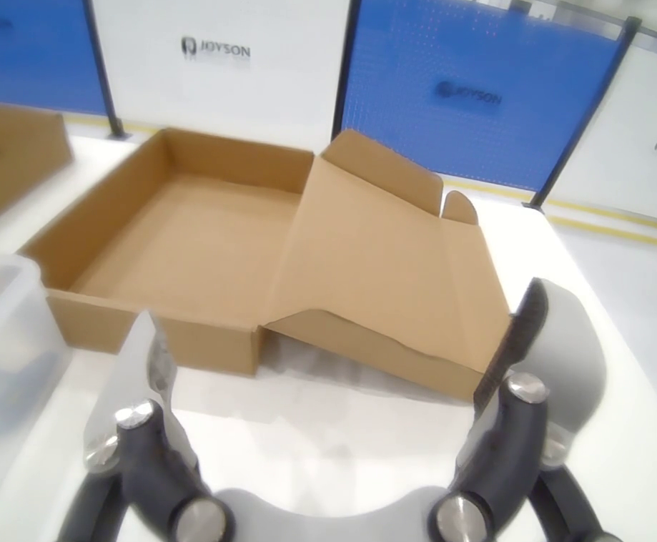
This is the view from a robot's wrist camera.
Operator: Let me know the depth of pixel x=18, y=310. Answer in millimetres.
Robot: 215 mm.
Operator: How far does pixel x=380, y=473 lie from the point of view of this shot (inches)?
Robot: 9.7 in.
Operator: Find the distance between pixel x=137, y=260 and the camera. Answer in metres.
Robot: 0.383 m.
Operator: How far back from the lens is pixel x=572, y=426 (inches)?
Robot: 3.0 in.
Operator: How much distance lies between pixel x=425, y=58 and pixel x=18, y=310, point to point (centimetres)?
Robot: 227.6 cm.
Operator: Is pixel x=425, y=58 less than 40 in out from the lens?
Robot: No.
